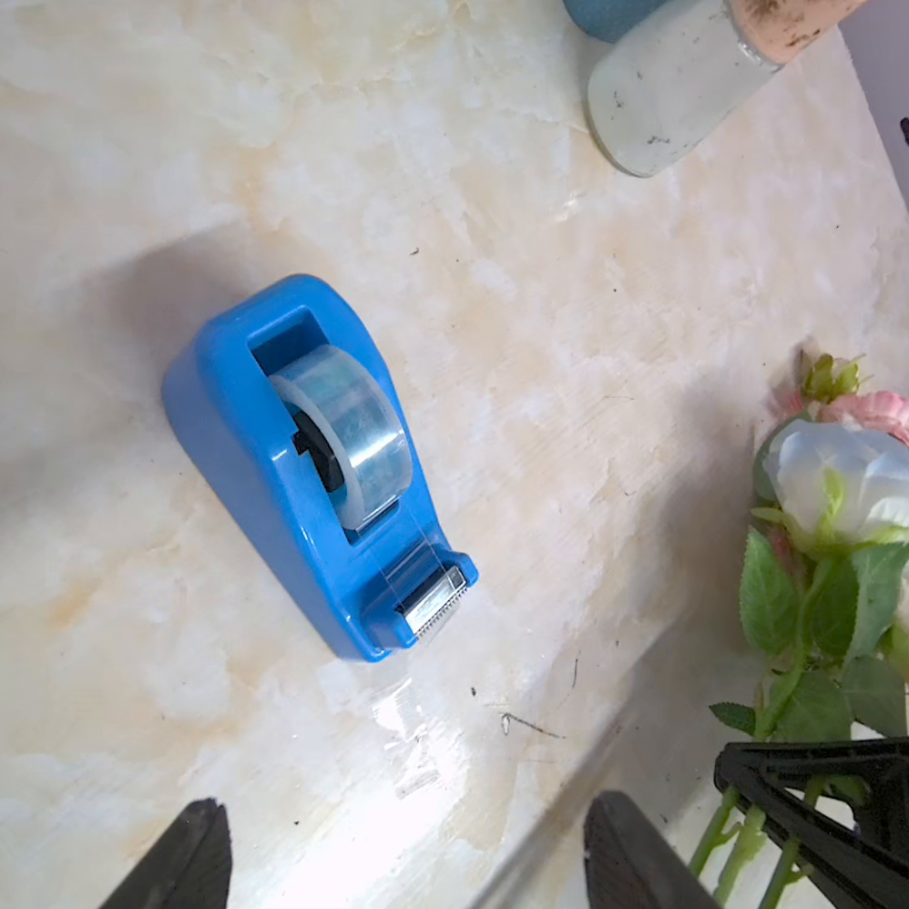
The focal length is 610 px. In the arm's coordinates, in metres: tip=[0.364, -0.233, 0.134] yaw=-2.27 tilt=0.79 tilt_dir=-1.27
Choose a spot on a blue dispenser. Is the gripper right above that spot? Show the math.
Blue dispenser: at (372, 580)
Spot straight below the gripper: (225, 709)
Gap right in the image ≈ 0.041 m
Gap up in the image ≈ 0.040 m
Image right, in the arm's axes = (cos(yaw), sin(yaw)) = (cos(-2.27), sin(-2.27)) = (-0.644, -0.765)
Image up, in the arm's axes = (-sin(yaw), cos(yaw)) = (0.765, -0.644)
Move = gap right × image right + gap up × image up = 0.041 × (-0.644, -0.765) + 0.040 × (0.765, -0.644) = (0.004, -0.057) m
Target = tip + move = (0.364, -0.233) + (0.004, -0.057) = (0.368, -0.290) m
Length of the move = √(0.004² + (-0.057)²) = 0.057 m
Lined up (within 0.02 m)? 0.057 ≥ 0.02, so no
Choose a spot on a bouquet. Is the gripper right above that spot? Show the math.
Bouquet: at (859, 614)
Spot straight below the gripper: (225, 709)
Gap right in the image ≈ 0.257 m
Gap up in the image ≈ 0.025 m
Image right, in the arm's axes = (cos(yaw), sin(yaw)) = (cos(-2.27), sin(-2.27)) = (-0.644, -0.765)
Image up, in the arm's axes = (-sin(yaw), cos(yaw)) = (0.765, -0.644)
Move = gap right × image right + gap up × image up = 0.257 × (-0.644, -0.765) + 0.025 × (0.765, -0.644) = (-0.146, -0.213) m
Target = tip + move = (0.364, -0.233) + (-0.146, -0.213) = (0.218, -0.446) m
Length of the move = √((-0.146)² + (-0.213)²) = 0.258 m
Lined up (within 0.02 m)? 0.258 ≥ 0.02, so no
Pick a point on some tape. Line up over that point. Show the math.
Tape: at (324, 386)
Spot straight below the gripper: (225, 709)
Gap right in the image ≈ 0.010 m
Gap up in the image ≈ 0.089 m
Image right, in the arm's axes = (cos(yaw), sin(yaw)) = (cos(-2.27), sin(-2.27)) = (-0.644, -0.765)
Image up, in the arm's axes = (-sin(yaw), cos(yaw)) = (0.765, -0.644)
Move = gap right × image right + gap up × image up = 0.010 × (-0.644, -0.765) + 0.089 × (0.765, -0.644) = (0.062, -0.065) m
Target = tip + move = (0.364, -0.233) + (0.062, -0.065) = (0.426, -0.298) m
Length of the move = √(0.062² + (-0.065)²) = 0.090 m
Lined up before the move (within 0.02 m)? 0.090 ≥ 0.02, so no
